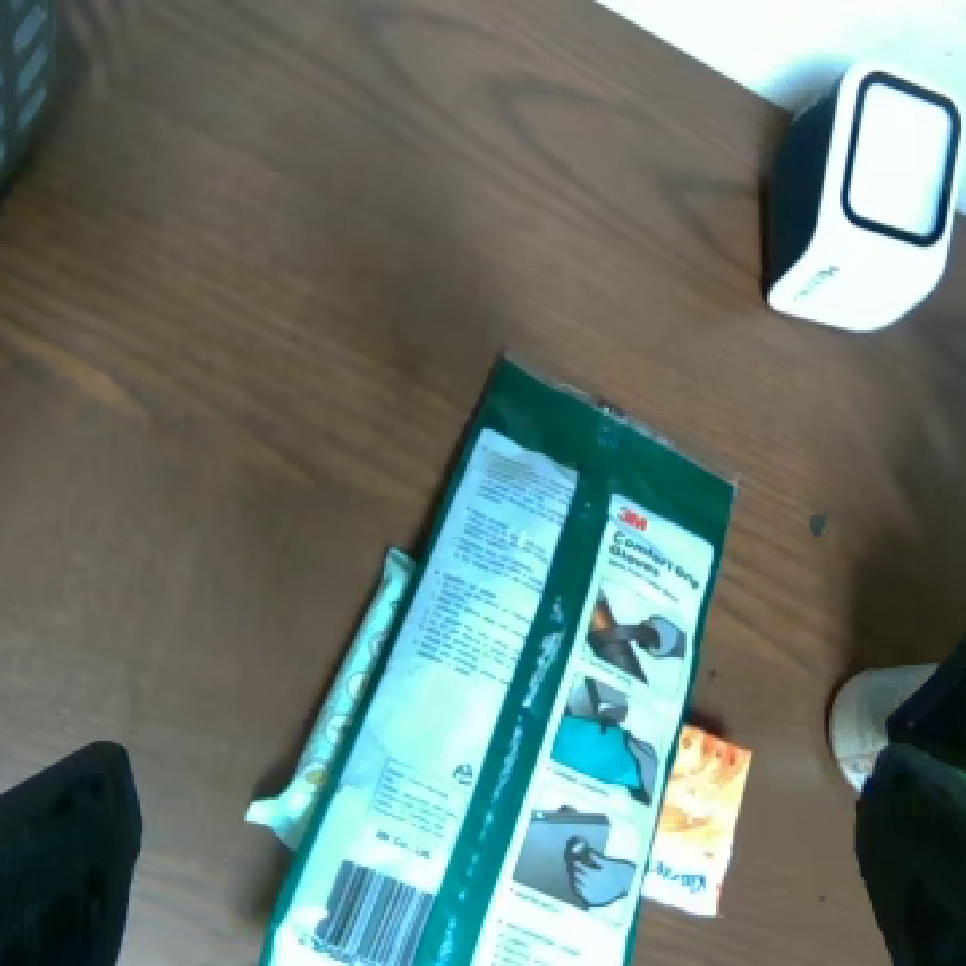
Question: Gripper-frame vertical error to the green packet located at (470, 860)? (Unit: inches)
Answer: 7.7 inches down

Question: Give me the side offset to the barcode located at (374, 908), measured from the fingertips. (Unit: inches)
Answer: 1.6 inches to the left

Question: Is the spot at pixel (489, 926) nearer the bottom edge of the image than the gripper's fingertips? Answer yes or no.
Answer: yes

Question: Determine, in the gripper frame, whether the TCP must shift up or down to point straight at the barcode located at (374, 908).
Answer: down

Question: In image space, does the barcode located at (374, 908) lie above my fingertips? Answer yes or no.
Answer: no

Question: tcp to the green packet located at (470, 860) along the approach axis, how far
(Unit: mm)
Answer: 159 millimetres

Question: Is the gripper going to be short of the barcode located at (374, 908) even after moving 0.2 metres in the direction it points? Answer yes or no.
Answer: no

